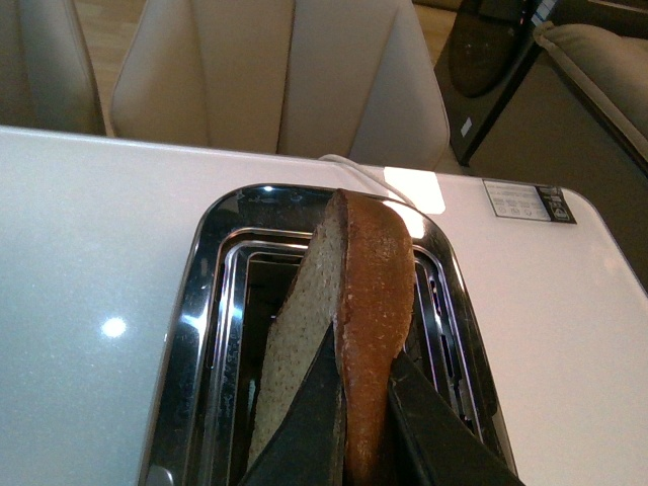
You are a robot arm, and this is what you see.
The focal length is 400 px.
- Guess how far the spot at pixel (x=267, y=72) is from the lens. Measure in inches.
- About 25.4 in from the camera.
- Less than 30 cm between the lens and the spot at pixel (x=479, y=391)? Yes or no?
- Yes.
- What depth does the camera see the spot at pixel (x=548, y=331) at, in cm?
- 47.2 cm.
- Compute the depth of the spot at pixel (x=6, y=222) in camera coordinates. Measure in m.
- About 0.406 m from the camera.
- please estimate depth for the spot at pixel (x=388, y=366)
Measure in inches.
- I'd say 3.1 in.
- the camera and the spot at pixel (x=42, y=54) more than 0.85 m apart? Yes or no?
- No.
